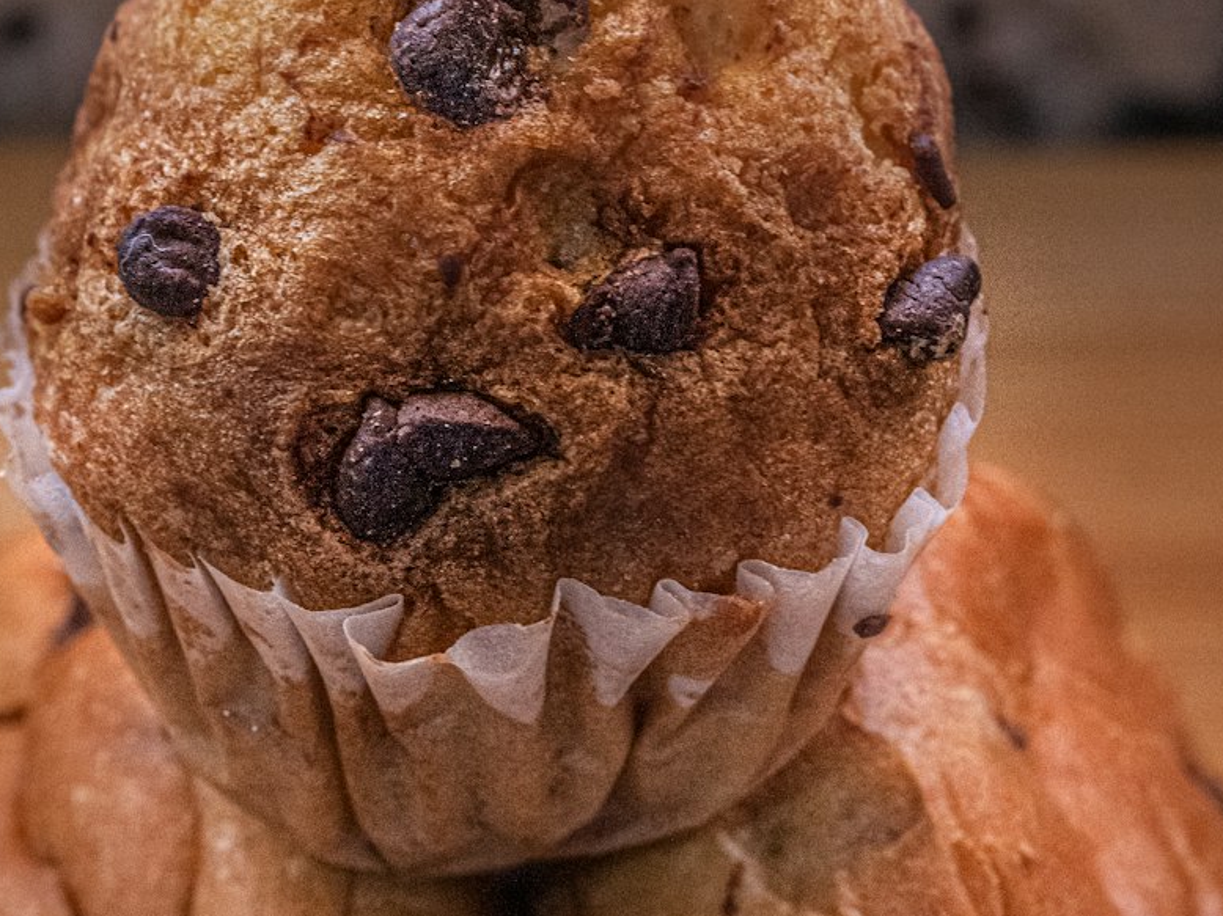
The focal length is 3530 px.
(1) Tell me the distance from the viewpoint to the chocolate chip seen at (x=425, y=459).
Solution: It's 21.8 centimeters away.
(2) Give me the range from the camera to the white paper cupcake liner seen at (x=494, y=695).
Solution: 22.7 centimeters from the camera.
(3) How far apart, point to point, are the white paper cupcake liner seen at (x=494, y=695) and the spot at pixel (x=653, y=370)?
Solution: I get 2.4 centimeters.
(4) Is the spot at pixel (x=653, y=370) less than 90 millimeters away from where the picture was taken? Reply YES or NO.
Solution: NO
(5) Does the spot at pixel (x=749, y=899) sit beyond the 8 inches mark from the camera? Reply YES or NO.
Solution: YES
